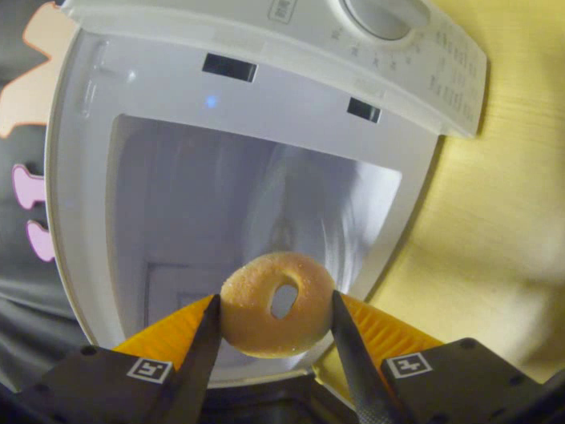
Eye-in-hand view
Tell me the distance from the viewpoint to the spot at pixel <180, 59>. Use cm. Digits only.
8.4
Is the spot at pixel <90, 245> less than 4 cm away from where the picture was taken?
No.
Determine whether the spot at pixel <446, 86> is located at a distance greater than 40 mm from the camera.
Yes.
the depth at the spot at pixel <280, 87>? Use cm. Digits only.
10.8
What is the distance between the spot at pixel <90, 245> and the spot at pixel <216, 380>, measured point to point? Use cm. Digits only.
23.9
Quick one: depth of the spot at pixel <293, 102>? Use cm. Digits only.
11.4
